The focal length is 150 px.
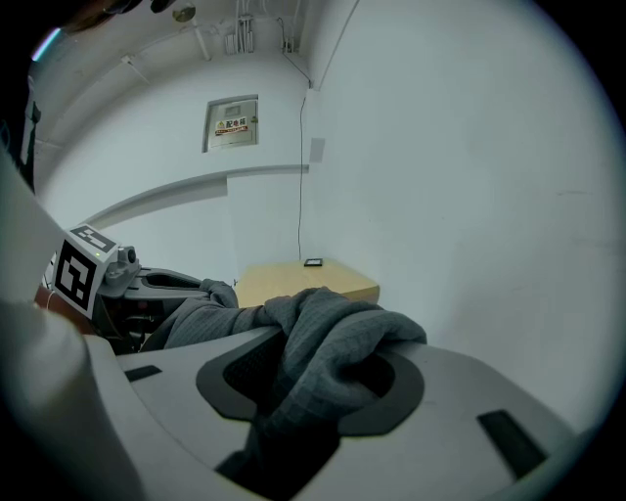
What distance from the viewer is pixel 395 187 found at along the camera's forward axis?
429 millimetres

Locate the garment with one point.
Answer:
[328,337]

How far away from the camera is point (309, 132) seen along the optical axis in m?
0.928

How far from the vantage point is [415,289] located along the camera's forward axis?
39.7 centimetres

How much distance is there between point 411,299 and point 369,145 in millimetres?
608

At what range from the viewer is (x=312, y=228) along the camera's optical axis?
1.201 meters

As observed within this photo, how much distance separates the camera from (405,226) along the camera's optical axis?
418mm

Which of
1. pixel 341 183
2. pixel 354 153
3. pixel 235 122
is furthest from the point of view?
pixel 235 122

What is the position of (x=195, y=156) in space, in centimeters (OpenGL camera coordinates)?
(-93.2, 75.0, -85.9)

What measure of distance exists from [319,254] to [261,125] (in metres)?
1.178

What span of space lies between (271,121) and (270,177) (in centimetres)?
48.1

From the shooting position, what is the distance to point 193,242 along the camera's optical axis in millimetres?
1090

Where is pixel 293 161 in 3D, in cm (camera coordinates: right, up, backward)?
(-14.4, 68.4, -103.0)

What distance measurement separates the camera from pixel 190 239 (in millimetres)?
1080

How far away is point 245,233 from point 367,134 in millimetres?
1022

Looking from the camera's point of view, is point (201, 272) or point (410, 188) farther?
point (201, 272)

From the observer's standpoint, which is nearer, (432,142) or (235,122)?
(432,142)

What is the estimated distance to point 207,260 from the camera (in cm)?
114.1
